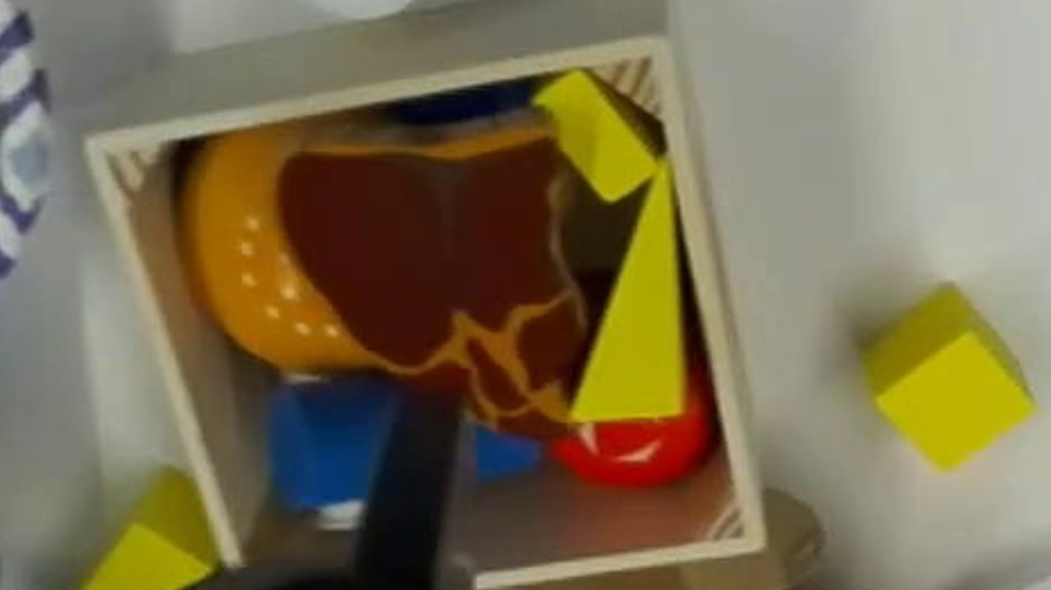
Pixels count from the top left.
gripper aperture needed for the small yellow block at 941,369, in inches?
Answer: around 1.3 in
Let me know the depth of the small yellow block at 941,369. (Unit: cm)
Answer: around 40.1 cm
